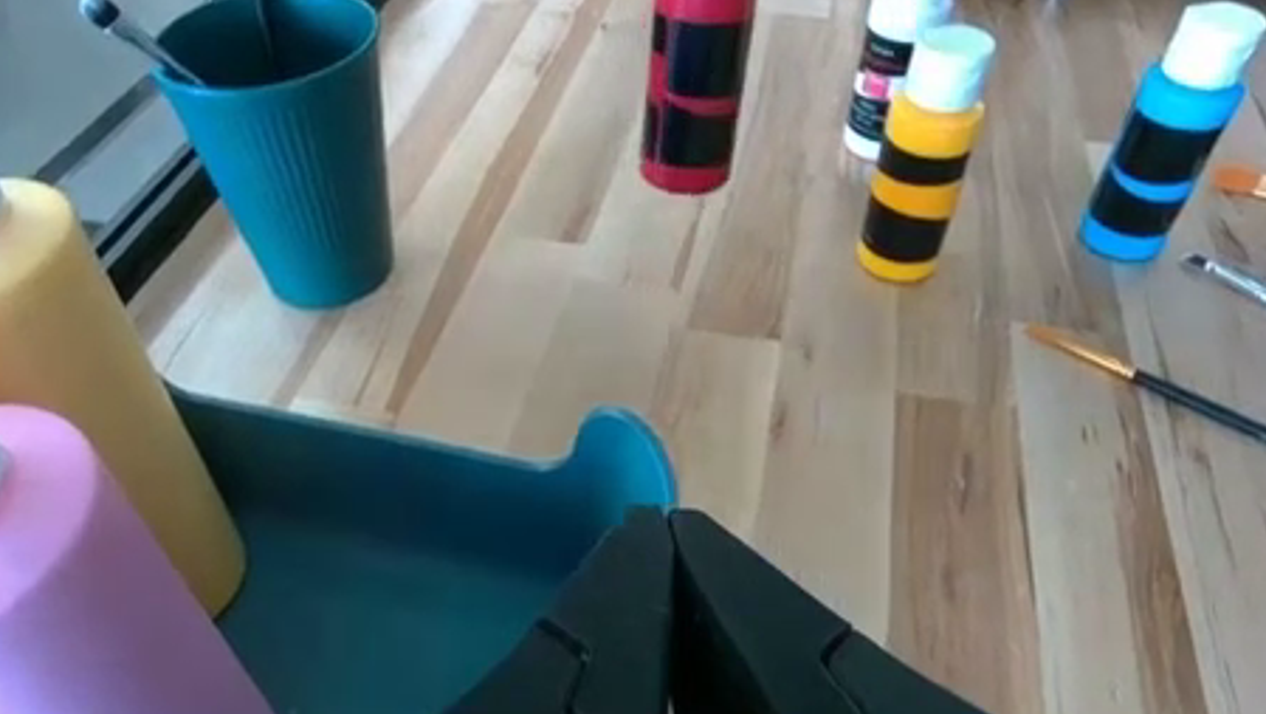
- Suppose a fan blew on the teal cup from the side that faces the centre of the picture. Which way would it get pushed, right or left?
- Left.
- Would the horizontal pixel coordinate of the centre be larger than that of the teal cup?
- Yes.
